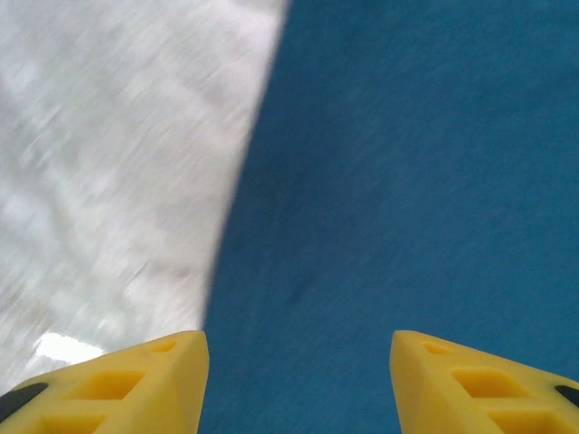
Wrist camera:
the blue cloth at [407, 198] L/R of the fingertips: right
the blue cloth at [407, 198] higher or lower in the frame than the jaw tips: higher
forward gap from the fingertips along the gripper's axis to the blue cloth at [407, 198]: 102 millimetres
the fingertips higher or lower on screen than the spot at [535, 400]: higher
